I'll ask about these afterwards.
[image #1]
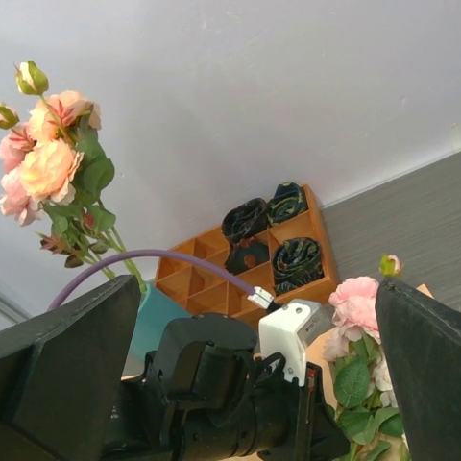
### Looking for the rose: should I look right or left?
left

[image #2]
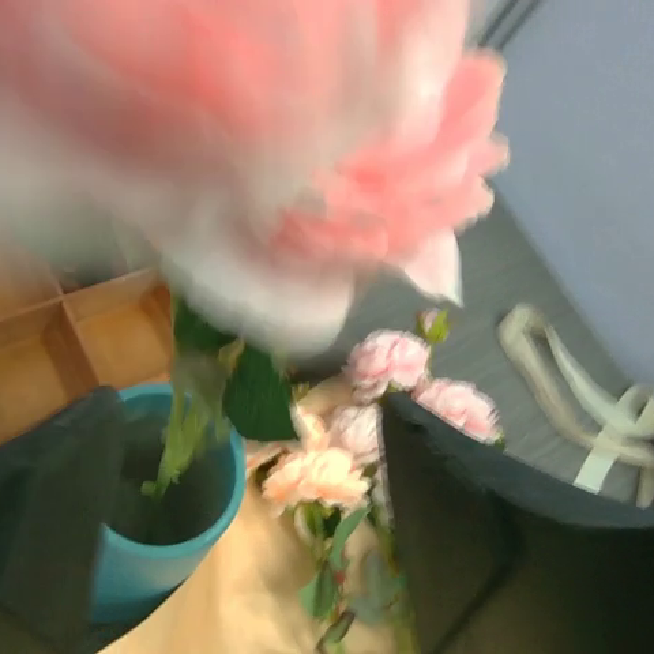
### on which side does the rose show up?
right

